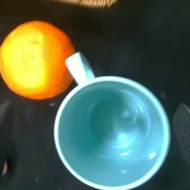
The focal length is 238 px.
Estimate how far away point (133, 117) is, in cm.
23.7
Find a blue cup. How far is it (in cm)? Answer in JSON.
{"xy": [113, 132], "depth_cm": 24.4}
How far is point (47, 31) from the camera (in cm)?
20.0
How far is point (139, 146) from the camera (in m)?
0.226
